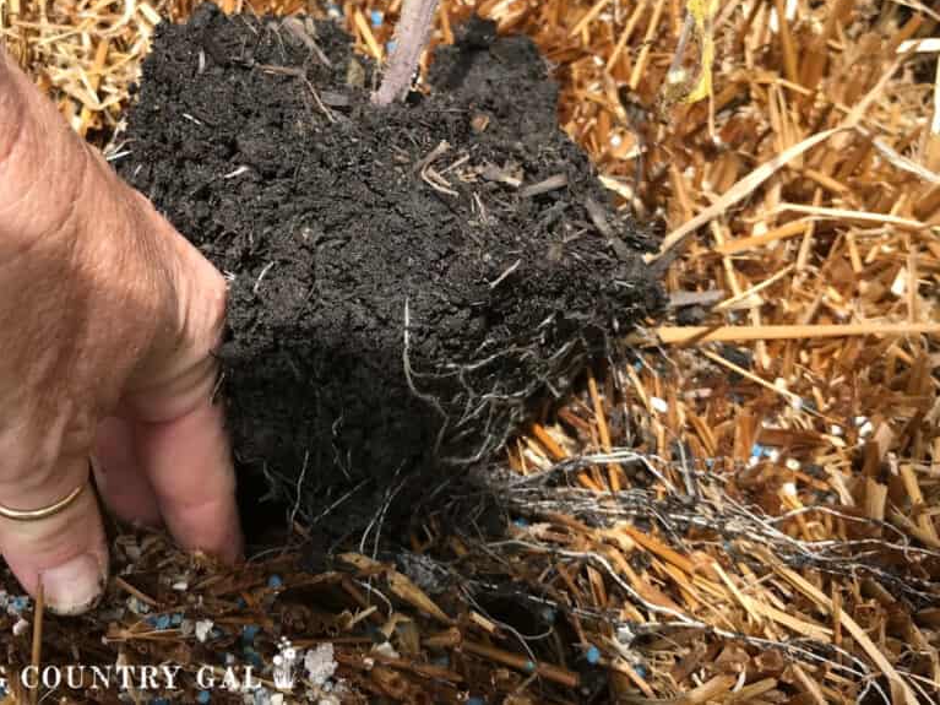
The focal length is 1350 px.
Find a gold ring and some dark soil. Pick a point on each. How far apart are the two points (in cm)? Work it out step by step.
Gold ring: pixel (31, 511), depth ≈ 32.1 cm
Dark soil: pixel (384, 259), depth ≈ 33.0 cm
Gap in the image plane ≈ 10.3 cm
Depth gap = 33.0 - 32.1 = 0.9 cm
Total distance = √(gap in the image plane² + depth gap²) = √(10.3² + 0.9²) = 10.3 cm
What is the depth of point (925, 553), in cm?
34.4
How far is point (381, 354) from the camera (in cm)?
32.5
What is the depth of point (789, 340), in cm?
38.7
